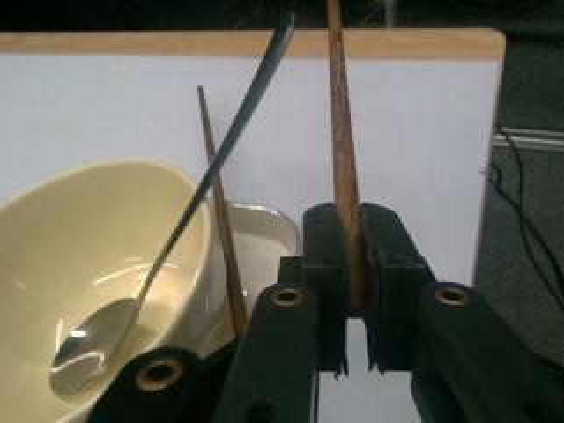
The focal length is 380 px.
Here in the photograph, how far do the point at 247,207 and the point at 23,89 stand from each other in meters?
0.375

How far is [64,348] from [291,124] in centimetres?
20.2

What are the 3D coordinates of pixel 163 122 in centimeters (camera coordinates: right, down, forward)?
(-10.1, -7.7, 33.8)

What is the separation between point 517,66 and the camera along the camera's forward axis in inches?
53.55

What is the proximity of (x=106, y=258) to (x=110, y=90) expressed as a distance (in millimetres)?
256

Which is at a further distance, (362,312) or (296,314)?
(362,312)

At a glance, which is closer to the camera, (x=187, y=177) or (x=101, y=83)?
(x=187, y=177)

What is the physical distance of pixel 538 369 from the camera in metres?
0.050

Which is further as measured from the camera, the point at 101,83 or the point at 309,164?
the point at 101,83

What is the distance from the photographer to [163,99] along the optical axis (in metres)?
0.365

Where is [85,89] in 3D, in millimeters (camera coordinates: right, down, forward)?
(-203, -128, 416)

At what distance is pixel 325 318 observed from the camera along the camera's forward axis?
77 mm

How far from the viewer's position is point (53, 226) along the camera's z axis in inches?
7.64

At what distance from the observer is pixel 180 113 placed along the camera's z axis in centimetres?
34.1

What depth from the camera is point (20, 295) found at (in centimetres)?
18.8

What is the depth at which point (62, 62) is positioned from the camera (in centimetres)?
47.7

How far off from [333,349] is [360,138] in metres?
0.209
